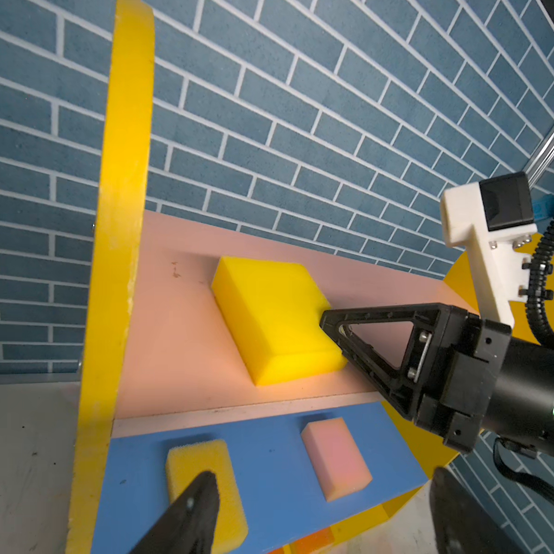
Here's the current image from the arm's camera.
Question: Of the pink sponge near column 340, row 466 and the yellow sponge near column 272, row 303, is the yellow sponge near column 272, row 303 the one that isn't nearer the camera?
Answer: no

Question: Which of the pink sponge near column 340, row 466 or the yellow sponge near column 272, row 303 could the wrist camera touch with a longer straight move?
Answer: the pink sponge

